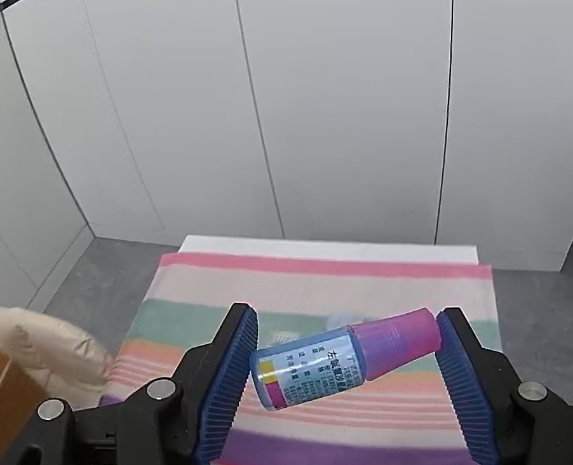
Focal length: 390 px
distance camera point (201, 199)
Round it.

~1.21 metres

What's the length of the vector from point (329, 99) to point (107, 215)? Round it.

~1.01 metres

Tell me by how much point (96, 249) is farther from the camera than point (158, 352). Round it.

~0.93 metres

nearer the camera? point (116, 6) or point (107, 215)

point (116, 6)

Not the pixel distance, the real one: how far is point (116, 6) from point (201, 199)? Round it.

~0.64 metres

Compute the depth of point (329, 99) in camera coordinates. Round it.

~0.87 metres

